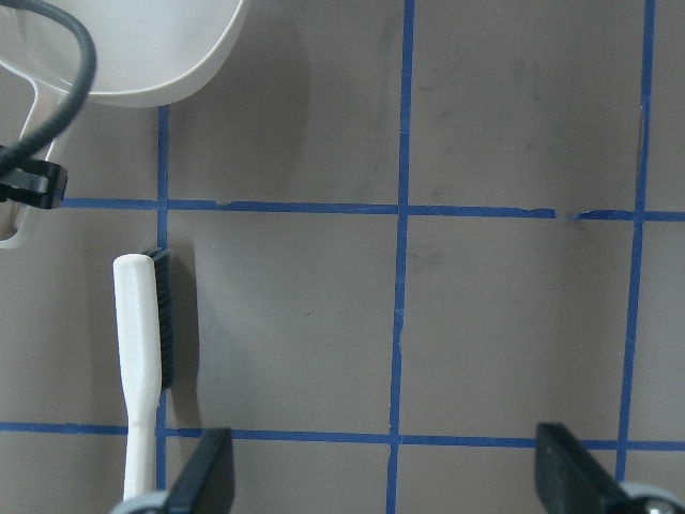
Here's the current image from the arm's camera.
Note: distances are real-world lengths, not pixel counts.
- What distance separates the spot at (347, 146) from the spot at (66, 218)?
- Around 30cm.
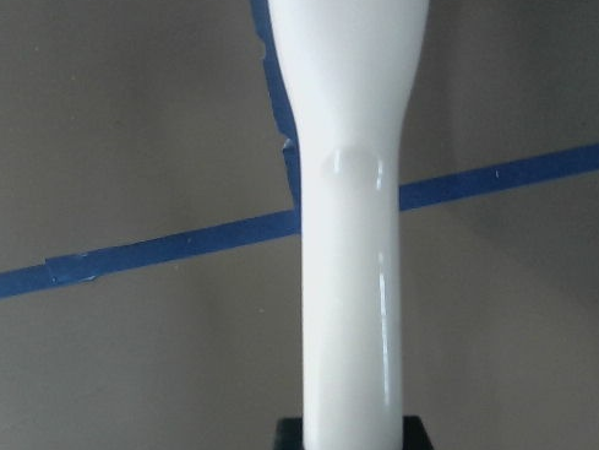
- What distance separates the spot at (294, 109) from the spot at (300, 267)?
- Around 9cm.
